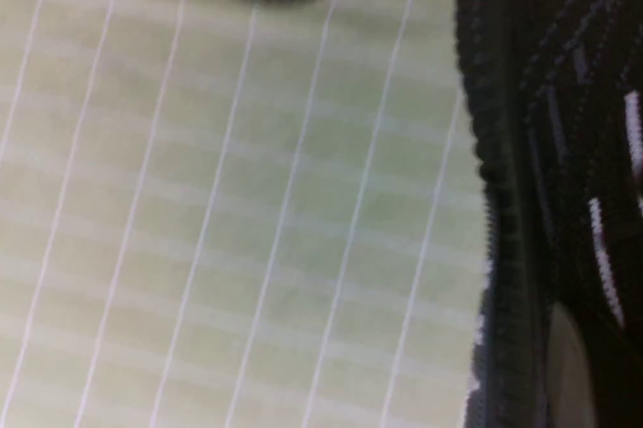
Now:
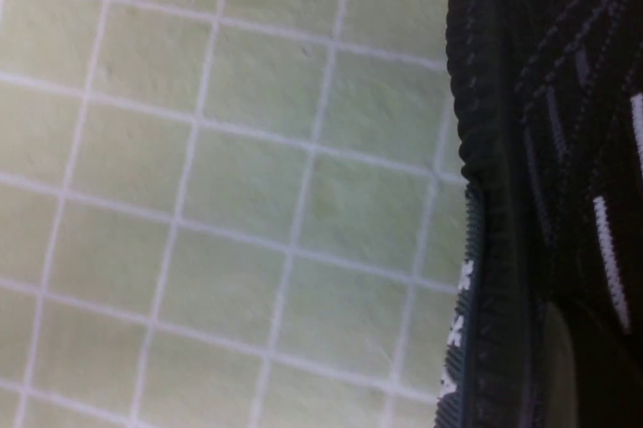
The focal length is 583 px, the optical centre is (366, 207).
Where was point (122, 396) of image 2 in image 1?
out of view
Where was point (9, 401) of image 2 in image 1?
out of view
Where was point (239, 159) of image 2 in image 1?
out of view
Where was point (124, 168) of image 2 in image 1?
out of view
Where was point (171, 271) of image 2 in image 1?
out of view
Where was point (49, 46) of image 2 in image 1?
out of view
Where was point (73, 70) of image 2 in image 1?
out of view
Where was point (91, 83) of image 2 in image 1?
out of view
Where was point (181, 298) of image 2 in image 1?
out of view
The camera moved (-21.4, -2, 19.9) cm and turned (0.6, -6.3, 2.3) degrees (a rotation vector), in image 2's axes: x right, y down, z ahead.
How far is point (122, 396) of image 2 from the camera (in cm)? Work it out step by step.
In image 1: out of view, so can't triangulate
Estimated depth ≈ 24.9 cm
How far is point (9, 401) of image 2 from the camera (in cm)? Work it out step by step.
In image 1: out of view, so can't triangulate
Estimated depth ≈ 25.9 cm
